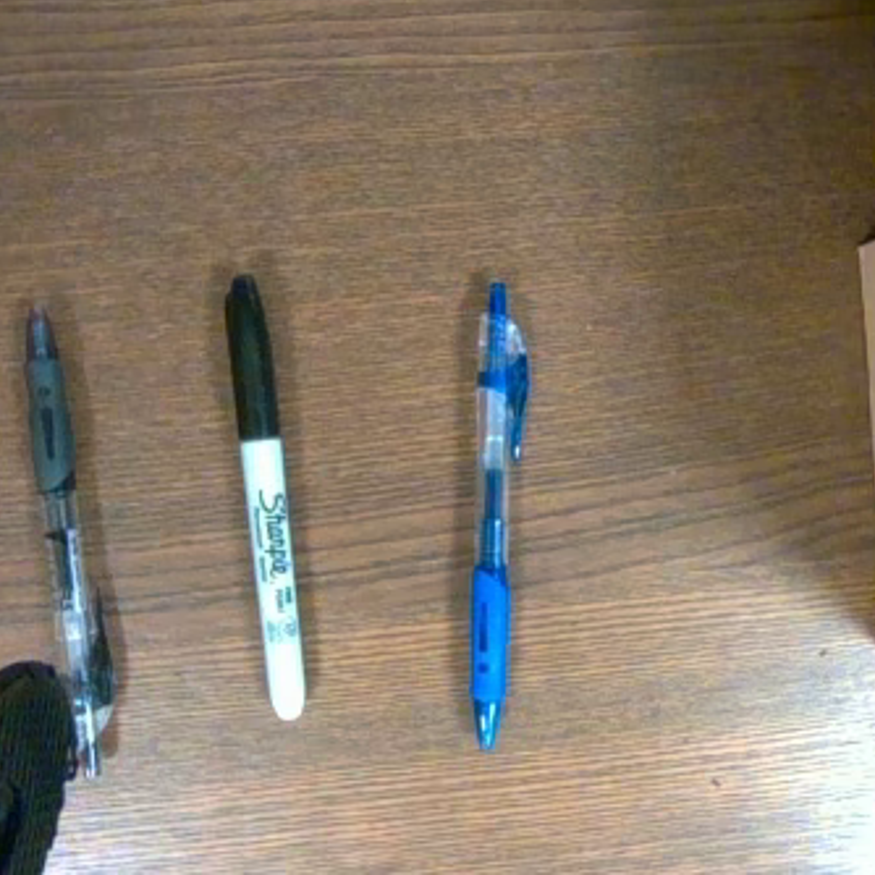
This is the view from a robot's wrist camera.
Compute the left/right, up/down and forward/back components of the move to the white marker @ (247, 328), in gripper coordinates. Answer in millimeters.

76mm left, 21mm down, 173mm forward

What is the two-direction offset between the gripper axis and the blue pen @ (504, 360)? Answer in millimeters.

3mm right, 32mm down

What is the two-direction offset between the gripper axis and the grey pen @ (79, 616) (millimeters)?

127mm left, 100mm down

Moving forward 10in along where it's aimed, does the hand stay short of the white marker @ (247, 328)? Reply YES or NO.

NO

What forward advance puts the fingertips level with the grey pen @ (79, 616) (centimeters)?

13.4cm

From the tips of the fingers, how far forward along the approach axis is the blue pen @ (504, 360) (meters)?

0.174m

